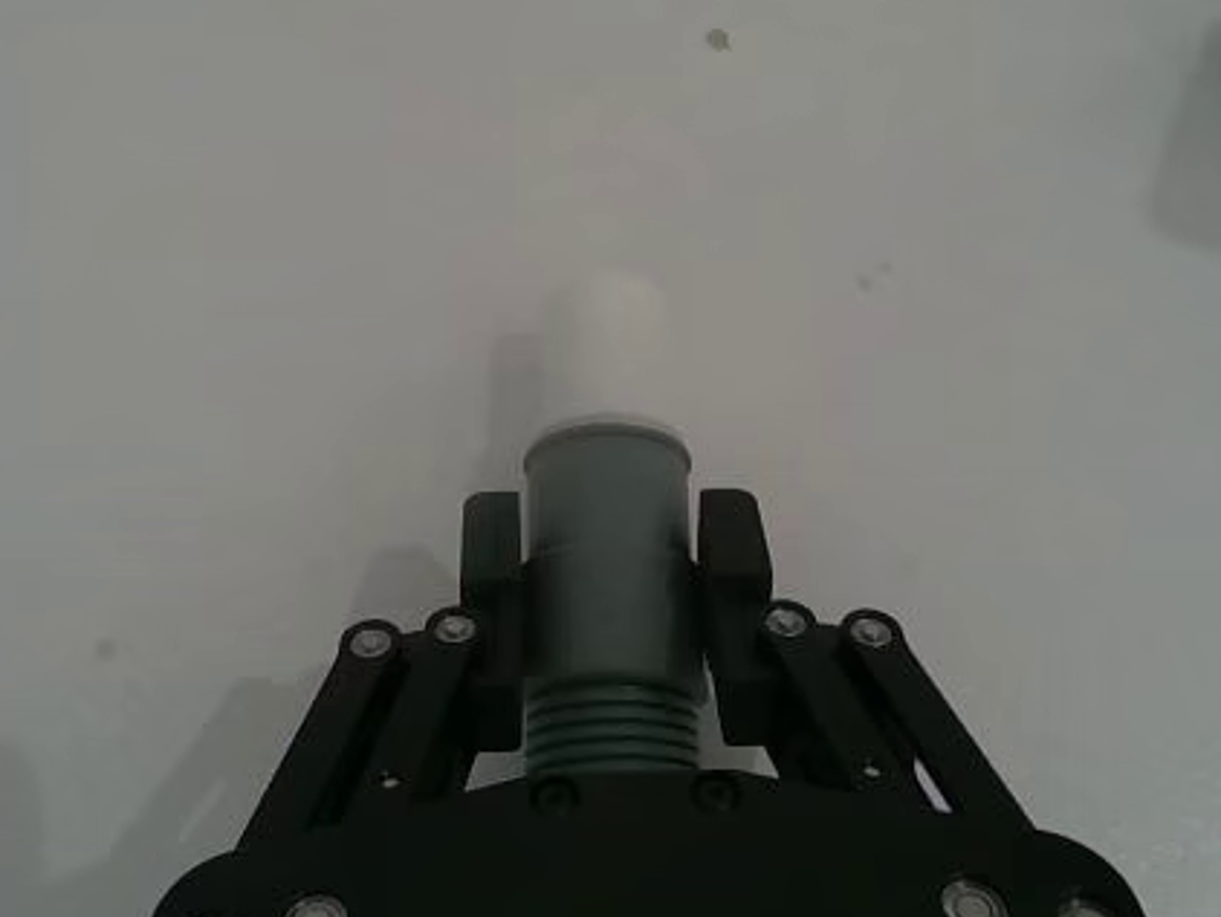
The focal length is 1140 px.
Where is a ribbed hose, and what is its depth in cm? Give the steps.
Location: (588, 724)
Opposite edges: (526, 728), (694, 723)
Size in the image = √((694 - 526)² + (728 - 723)²) = 168 px
Real size ≈ 2.2 cm
Distance = focal length · real size / size in the image = 1140 · 2.2 / 168 = 14.9 cm
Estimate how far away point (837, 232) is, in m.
0.213
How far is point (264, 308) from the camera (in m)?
0.213
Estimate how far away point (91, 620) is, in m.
0.188
